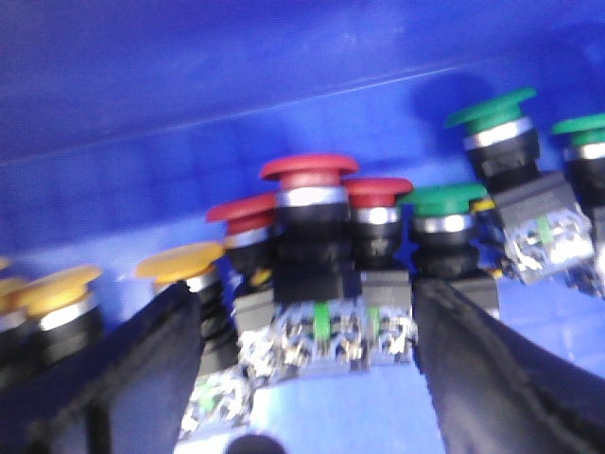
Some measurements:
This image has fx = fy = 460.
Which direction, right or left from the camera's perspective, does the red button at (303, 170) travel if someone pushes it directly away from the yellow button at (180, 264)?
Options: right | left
right

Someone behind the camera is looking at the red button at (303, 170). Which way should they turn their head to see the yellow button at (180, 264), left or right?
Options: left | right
left

